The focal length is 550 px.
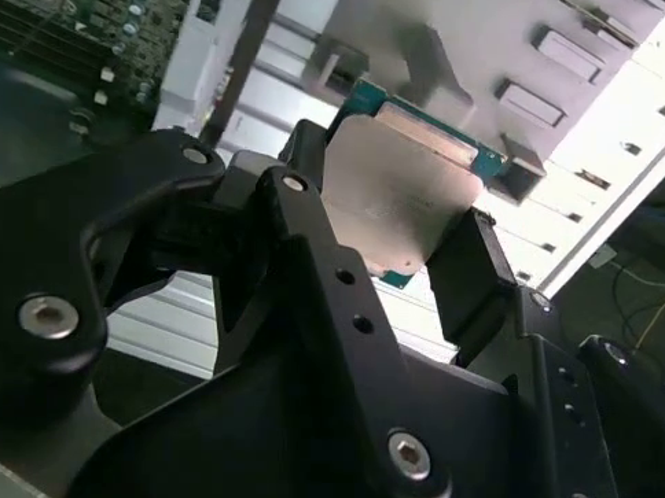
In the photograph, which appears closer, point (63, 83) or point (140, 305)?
point (63, 83)

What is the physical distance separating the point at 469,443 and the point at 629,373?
4.7 cm

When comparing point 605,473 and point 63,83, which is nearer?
point 605,473

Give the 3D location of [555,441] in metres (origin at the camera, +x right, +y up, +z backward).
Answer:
(0.031, -0.027, -0.076)

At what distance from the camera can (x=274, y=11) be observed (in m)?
0.387

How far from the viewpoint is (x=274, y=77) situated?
43.3 cm

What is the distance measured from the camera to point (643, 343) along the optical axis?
1752 mm

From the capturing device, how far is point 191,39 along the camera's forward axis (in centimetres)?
25.2

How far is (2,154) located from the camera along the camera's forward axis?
341mm

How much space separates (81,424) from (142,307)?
55.3 centimetres

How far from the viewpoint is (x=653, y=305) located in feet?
5.410

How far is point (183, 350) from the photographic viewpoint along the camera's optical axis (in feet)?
2.050

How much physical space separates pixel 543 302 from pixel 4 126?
0.375 metres

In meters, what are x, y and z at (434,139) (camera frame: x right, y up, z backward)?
(0.026, 0.028, -0.134)

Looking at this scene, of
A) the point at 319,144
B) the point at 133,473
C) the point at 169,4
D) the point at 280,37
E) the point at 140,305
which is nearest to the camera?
the point at 133,473

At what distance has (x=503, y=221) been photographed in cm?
50.8

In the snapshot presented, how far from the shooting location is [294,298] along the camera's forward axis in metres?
0.085

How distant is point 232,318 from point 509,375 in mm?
52

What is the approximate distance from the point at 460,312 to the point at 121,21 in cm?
36.8

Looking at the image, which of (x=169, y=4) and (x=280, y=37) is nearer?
(x=169, y=4)

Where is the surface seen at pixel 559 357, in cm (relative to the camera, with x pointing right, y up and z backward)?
(4.1, -1.9, -9.7)

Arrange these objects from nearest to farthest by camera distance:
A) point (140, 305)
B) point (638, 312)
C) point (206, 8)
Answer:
point (206, 8) < point (140, 305) < point (638, 312)
